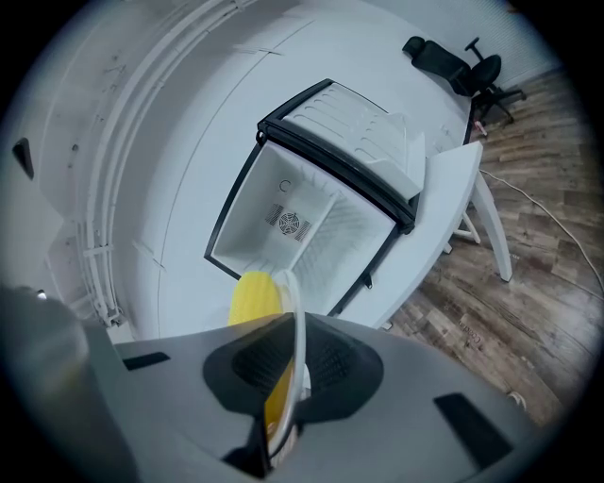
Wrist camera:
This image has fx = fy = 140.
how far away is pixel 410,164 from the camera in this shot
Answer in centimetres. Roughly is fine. Approx. 33 cm.
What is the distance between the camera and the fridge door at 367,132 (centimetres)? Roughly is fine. Approx. 34 cm.
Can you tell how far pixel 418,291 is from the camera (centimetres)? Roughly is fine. Approx. 83 cm.
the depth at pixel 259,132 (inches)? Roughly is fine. Approx. 12 in.
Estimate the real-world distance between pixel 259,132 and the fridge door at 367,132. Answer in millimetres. Approx. 313 mm.
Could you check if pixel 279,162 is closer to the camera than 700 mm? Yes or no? Yes.
